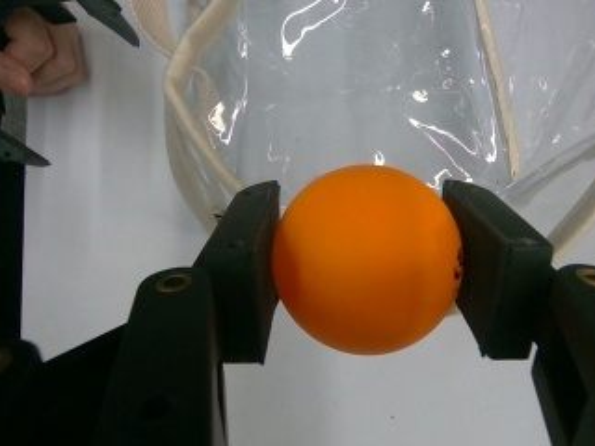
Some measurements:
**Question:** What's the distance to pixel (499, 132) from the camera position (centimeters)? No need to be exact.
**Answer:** 31 centimeters from the camera.

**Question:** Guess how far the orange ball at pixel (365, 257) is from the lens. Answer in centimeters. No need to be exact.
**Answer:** It's 8 centimeters away.

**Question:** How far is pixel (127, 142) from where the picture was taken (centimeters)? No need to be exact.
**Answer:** Roughly 35 centimeters.

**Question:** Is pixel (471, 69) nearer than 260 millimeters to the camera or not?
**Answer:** no

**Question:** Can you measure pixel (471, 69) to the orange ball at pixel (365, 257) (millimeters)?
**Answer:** Around 304 millimeters, point to point.

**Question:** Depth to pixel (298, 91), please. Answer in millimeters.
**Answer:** 341 millimeters.

